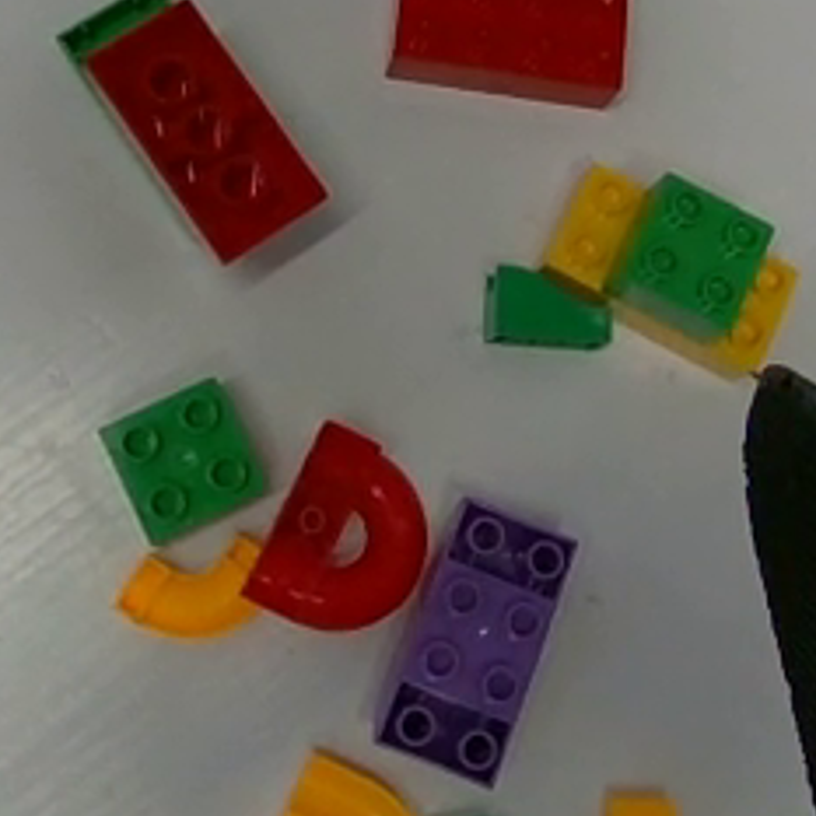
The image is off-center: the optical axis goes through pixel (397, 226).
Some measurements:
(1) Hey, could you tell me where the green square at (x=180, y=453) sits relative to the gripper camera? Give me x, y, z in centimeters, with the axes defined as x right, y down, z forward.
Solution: (-5.4, 5.6, 33.8)
